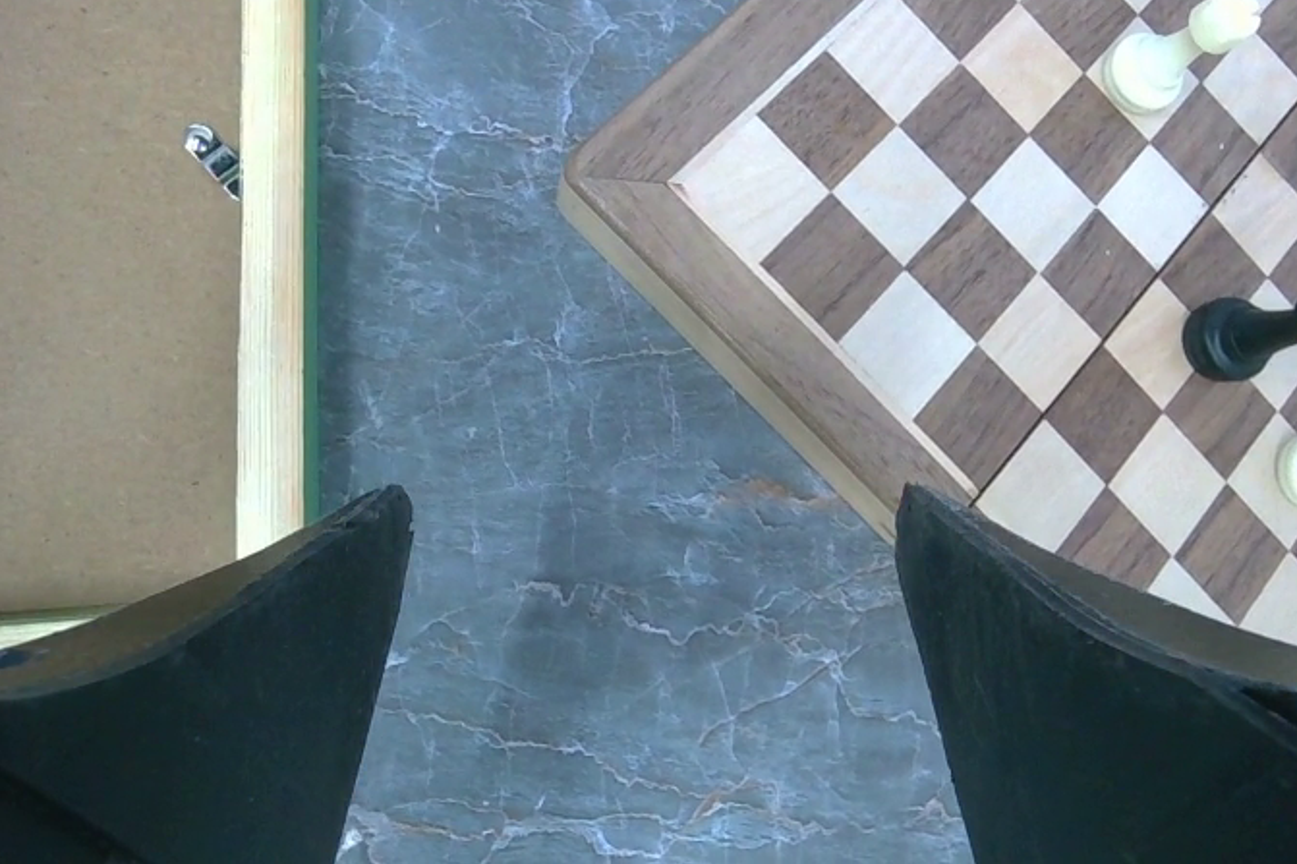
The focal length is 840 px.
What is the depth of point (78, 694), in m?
0.07
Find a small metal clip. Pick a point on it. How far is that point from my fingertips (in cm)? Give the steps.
Where the fingertips would meet: at (650, 503), depth: about 14.9 cm
Small metal clip: at (201, 144), depth: about 21.1 cm
Ahead = object depth - fingertip depth = 21.1 - 14.9 = 6.2 cm
Right of the fingertips: about -11.5 cm
Down from the fingertips: about -8.4 cm
Total distance = sqrt(ahead^2 + right^2 + down^2) = sqrt(6.2^2 + (-11.5)^2 + (-8.4)^2) = 15.5 cm
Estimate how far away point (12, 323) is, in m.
0.20
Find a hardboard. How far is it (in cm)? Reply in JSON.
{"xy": [43, 229], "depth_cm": 20.2}
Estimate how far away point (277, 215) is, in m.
0.20
